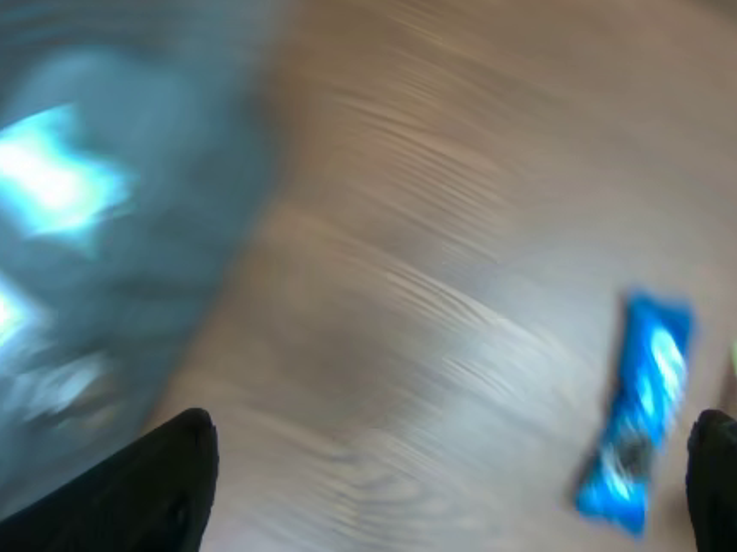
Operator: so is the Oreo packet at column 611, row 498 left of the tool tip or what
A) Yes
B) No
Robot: B)
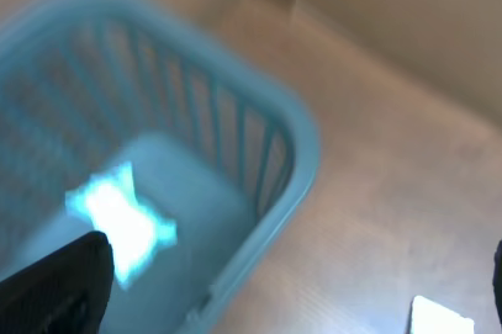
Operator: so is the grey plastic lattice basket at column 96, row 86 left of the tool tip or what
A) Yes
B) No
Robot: A)
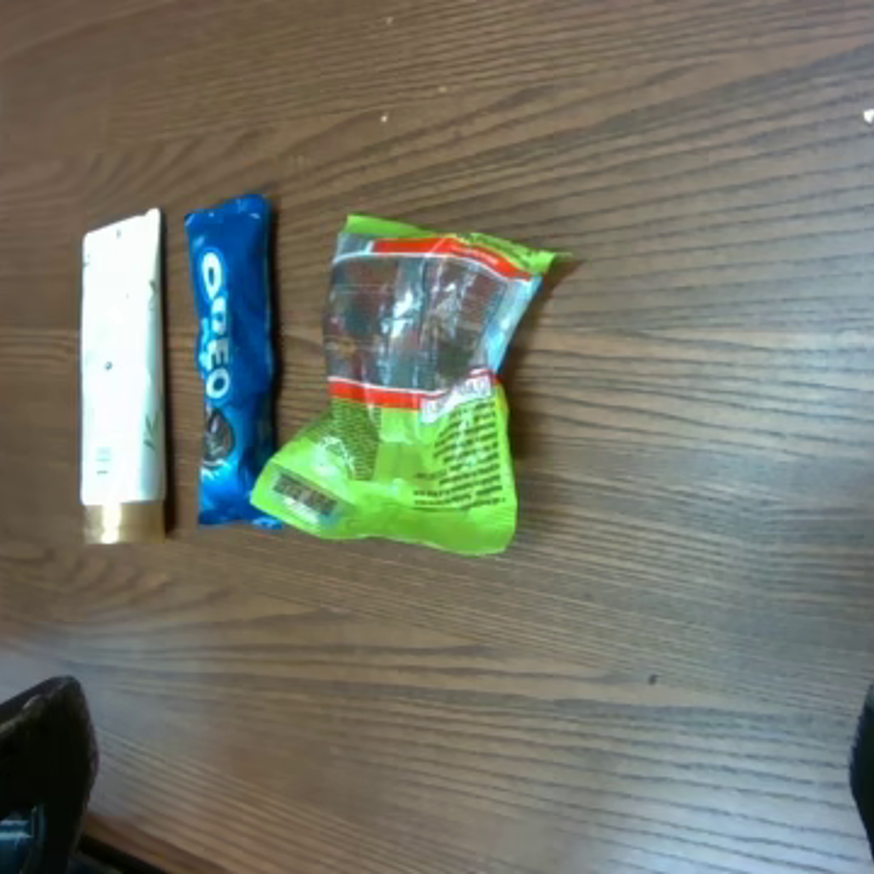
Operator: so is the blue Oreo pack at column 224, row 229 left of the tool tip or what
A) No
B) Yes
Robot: B)
